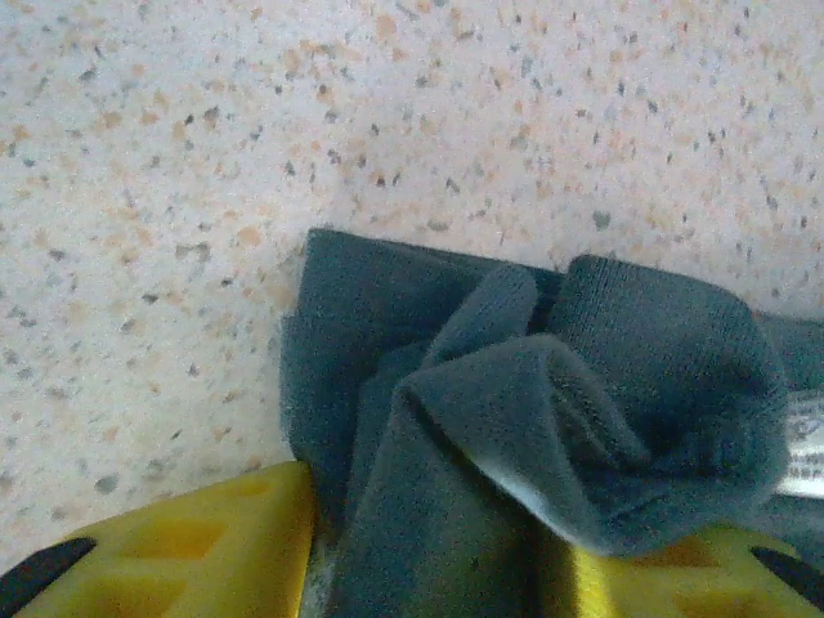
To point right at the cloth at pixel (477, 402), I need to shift 8 mm to the right and 31 mm up.
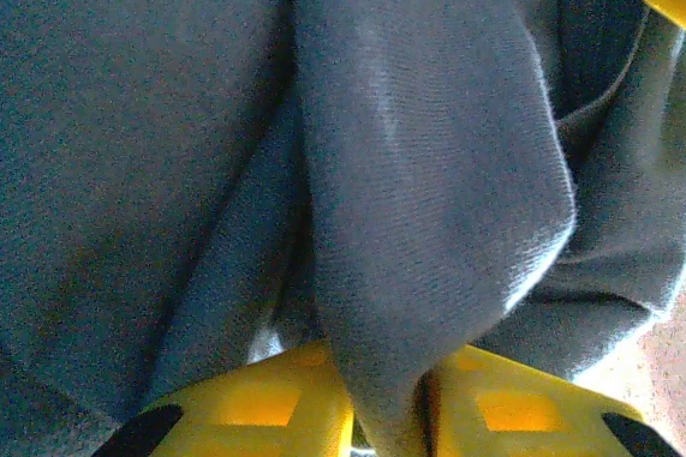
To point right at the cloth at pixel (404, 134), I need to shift 2 mm to the right and 48 mm up.
